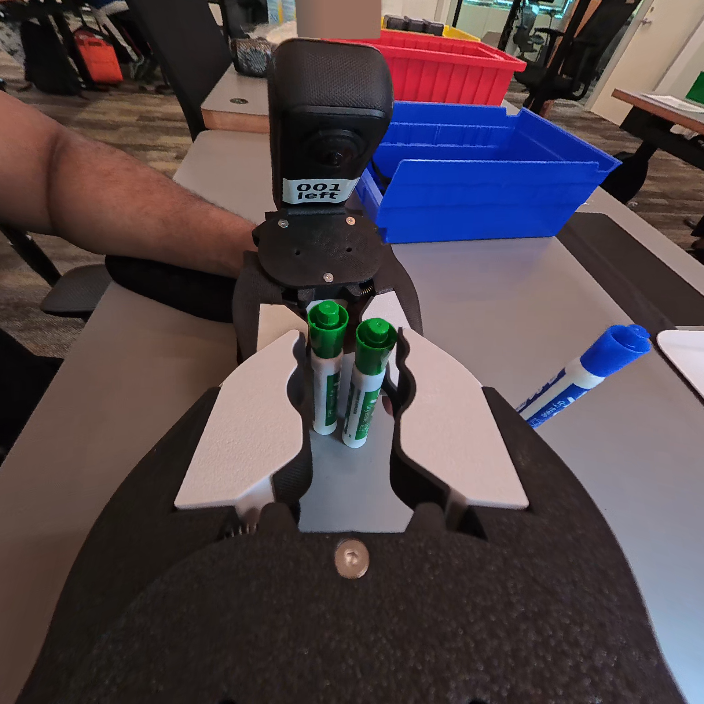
The spot at [407, 421] — depth (mm)? Tell me briefly.
81 mm or so.
What's the distance from my viewpoint to the blue bin at [487, 183] (mm)? Tell me briefly.
Roughly 332 mm.
I'd like the distance from the camera to the spot at [236, 376]. Use mm. Tell me briefly.
Around 97 mm.
What's the distance to the spot at [286, 366] from the camera position (mm)? Tell me briefly.
Close to 102 mm.
Which is closest to the camera between the spot at [76, 79] and the spot at [25, 626]? Tell me briefly.
The spot at [25, 626] is closer to the camera.
Is the spot at [684, 87] out past 1800 mm from the camera? Reply YES or NO.
YES
How much distance lies between the spot at [495, 402] and the blue bin at [487, 183], point to point (mm)? Tell me briefly.
Somewhere around 338 mm.
How far is the spot at [495, 402] from where the picture was taken (mm)? Tell me briefly.
The depth is 87 mm.
